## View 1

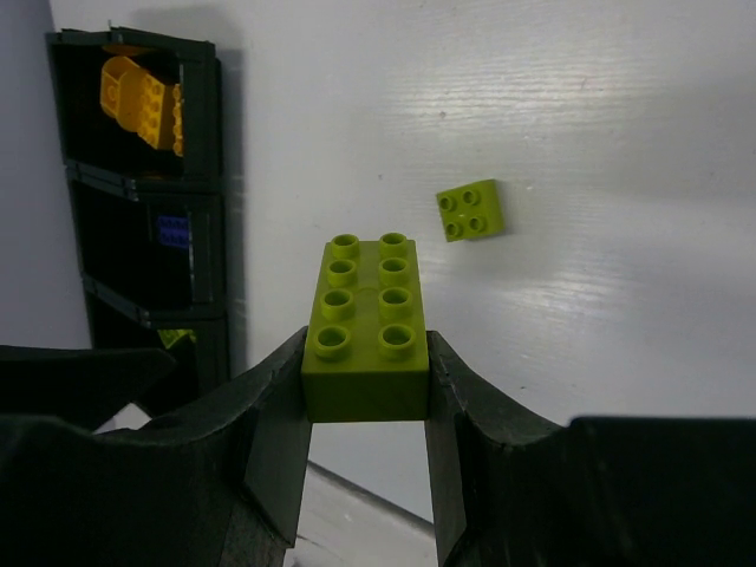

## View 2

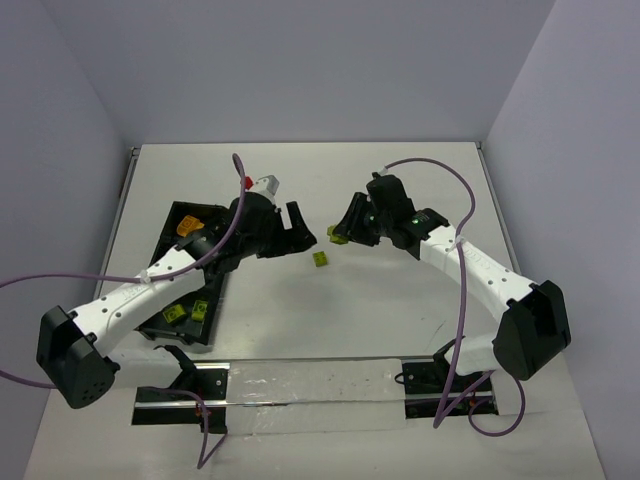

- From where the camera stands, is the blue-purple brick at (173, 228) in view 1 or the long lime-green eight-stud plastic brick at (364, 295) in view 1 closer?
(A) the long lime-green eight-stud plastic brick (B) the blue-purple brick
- (A) the long lime-green eight-stud plastic brick
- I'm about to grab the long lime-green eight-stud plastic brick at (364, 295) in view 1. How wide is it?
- 3 centimetres
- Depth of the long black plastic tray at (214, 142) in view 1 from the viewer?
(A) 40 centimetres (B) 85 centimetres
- (A) 40 centimetres
